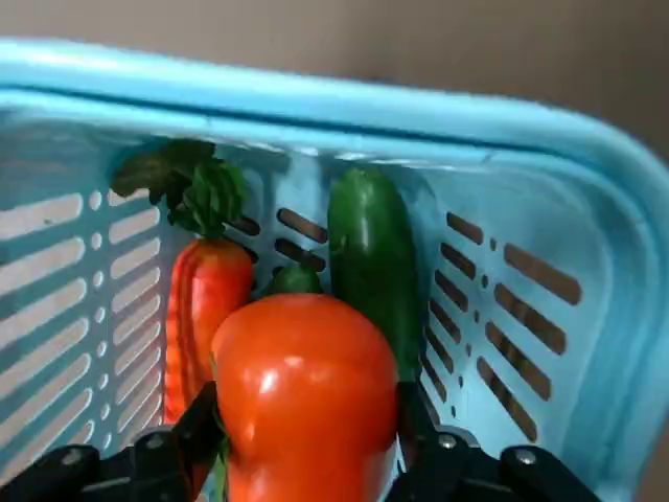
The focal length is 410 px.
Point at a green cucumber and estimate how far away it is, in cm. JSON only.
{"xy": [372, 263], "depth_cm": 20.5}
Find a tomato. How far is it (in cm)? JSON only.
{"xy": [303, 382], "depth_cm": 11.1}
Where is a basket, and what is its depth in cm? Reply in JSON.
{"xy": [314, 94], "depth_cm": 7.7}
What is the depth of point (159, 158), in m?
0.171
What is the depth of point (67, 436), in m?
0.162
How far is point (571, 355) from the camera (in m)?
0.120
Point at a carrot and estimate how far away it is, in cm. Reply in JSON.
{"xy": [203, 303], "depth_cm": 20.4}
